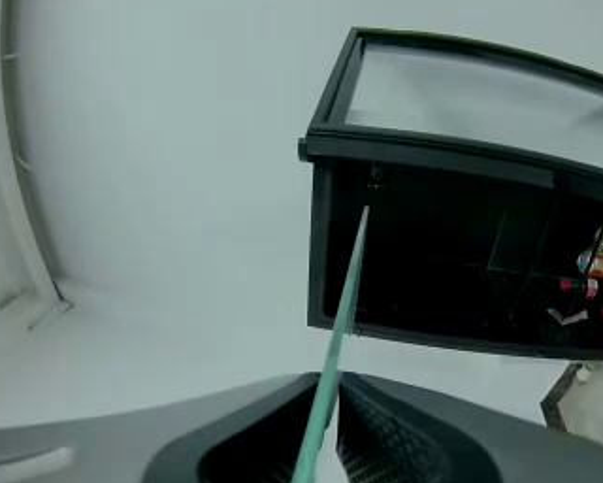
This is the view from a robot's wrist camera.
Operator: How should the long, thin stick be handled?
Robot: Hold it firmly and move it slowly so its tip doesn't knock into anything.
Operator: Checking: how far is the surface at 264,161 from my camera right now, in meters?
Robot: 0.878 m.
Operator: Please tell me whether the surface at 534,99 or the surface at 114,70 is farther from the camera.
Robot: The surface at 114,70.
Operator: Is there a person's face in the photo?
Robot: No, there is no person's face to be seen.
Operator: What is the distance between the camera and the surface at 110,225, in meters?
Robot: 1.240 m.
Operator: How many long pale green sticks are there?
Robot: Just one
Operator: As seen in the photo, which lies farther from the camera: the spot at 488,261 or the surface at 166,176?
Robot: The surface at 166,176.
